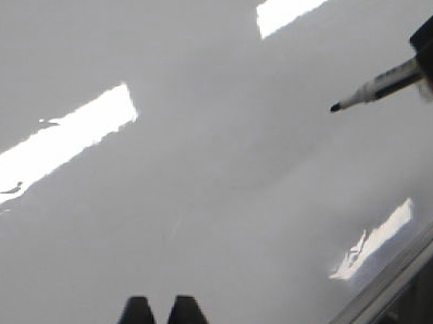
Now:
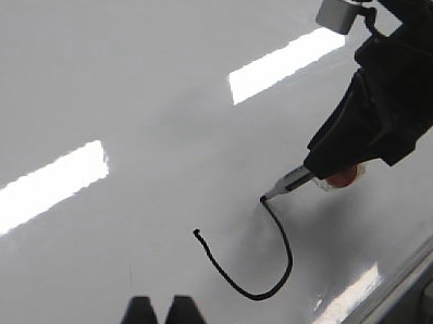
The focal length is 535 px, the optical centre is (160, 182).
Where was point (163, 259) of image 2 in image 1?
[194, 215]
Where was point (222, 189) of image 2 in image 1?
[253, 141]
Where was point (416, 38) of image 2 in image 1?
moved
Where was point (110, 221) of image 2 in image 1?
[139, 177]
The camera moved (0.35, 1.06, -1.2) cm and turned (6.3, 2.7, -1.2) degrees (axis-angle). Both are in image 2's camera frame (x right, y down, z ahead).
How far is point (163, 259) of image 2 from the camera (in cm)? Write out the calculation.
In image 1: (194, 215)
Lens distortion: small
With the camera's turn undone = (194, 215) rotated by (-6.3, -2.7, 1.2) degrees = (168, 275)
Parallax in y = 275 − 259 = 16 px
Pixels from centre = 275 − 182 = 93 px
Depth = (focal length × move down − pixels from centre × move ahead) ÷ parallax = (535 × 1.06 − 93 × (-1.2)) ÷ 16 = (567.1 − (-111.6)) ÷ 16 = 678.7 ÷ 16 = 42.4 cm
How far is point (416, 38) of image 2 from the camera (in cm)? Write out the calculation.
In image 1: it moved, so can't triangulate
Estimated depth ≈ 34.1 cm
